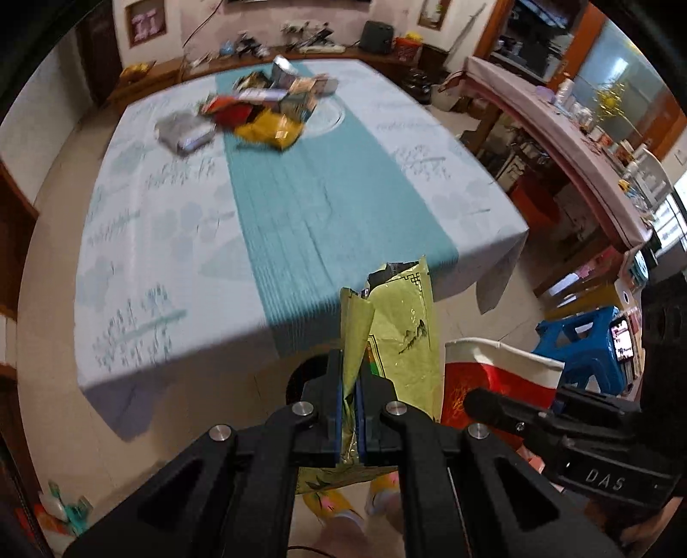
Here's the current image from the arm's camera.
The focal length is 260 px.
- Work out how far point 149,117 is from the camera's viewpoint. In mm, please. A rough figure will do.
= 348
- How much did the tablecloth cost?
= Can't tell from the photo.
- Camera distance of the grey packet at 185,131? In mm, please. A rough figure will do.
= 302
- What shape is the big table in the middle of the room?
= The table looks rectangular.
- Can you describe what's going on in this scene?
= A black gripper is in front of an opened yellow-green bag in a home with a pale tiled floor. Beyond it is a large table with a white and teal cover and a pile of colourful packets near the far end. A cluttered side table with a pink cover and a blue plastic stool are on the right.
- Which of the teal runner at 309,215 or point 478,396 is the shorter distance from the camera?
= point 478,396
- From the teal runner at 309,215, how far is the torn yellow-green foil bag at 399,326? In mm, please. A rough figure will do.
= 195
